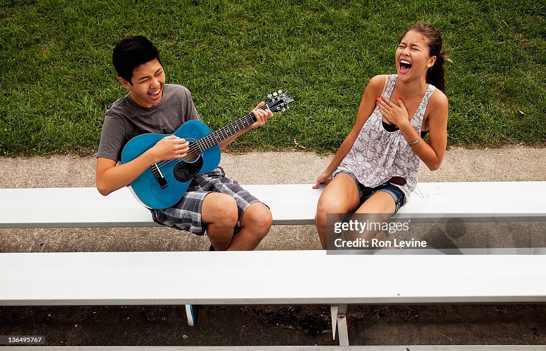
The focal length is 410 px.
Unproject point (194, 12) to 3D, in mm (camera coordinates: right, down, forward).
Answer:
(-934, -1945, 4957)

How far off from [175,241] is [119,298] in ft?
3.61

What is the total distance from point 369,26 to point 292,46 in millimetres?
962

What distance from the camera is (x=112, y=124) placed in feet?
7.07

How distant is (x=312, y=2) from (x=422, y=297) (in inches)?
162

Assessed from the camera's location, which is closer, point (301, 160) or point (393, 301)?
point (393, 301)

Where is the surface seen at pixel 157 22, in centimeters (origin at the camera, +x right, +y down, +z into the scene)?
(-136, -180, 487)

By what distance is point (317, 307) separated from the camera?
2.78 meters

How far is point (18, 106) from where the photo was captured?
13.3ft

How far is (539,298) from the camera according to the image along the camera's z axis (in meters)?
2.05

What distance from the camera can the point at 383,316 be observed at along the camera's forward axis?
274 cm

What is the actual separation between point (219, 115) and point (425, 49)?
7.40ft

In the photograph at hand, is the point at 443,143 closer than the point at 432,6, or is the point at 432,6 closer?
the point at 443,143

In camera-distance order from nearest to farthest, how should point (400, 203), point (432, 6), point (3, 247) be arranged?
1. point (400, 203)
2. point (3, 247)
3. point (432, 6)

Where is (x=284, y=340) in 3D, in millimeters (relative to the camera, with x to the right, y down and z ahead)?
(72, 1035, 2611)

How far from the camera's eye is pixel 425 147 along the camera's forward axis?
2312 mm

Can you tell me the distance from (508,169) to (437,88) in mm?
1688

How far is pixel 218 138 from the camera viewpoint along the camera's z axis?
2354 millimetres

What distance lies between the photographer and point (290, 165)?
3.67 metres

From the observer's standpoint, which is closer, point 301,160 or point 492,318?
point 492,318

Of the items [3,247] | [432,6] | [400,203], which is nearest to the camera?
[400,203]

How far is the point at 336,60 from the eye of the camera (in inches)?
177

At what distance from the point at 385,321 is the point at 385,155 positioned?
1.10m
